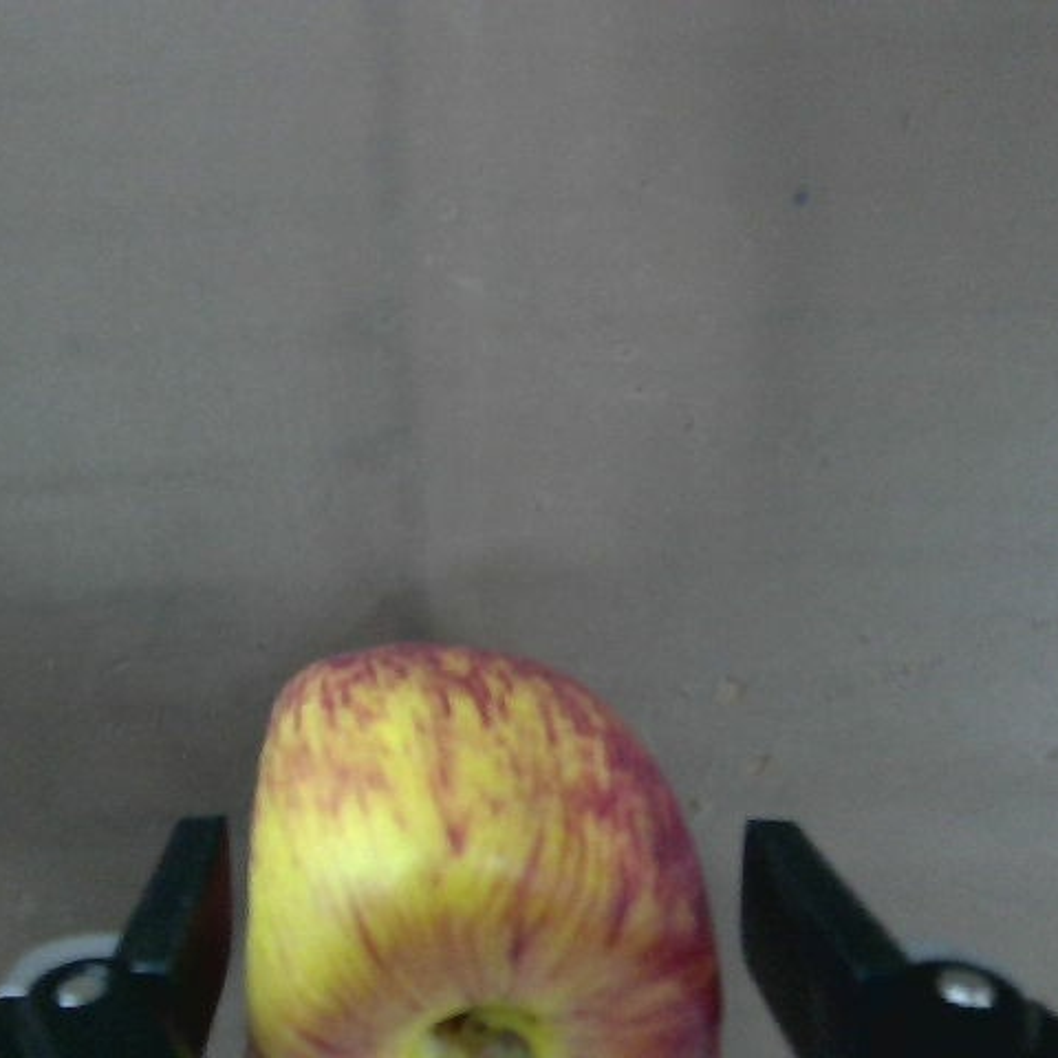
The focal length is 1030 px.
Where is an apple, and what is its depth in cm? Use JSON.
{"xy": [477, 882], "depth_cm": 10.6}
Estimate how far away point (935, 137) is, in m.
0.145
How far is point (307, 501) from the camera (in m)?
0.154
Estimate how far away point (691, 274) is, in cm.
14.8
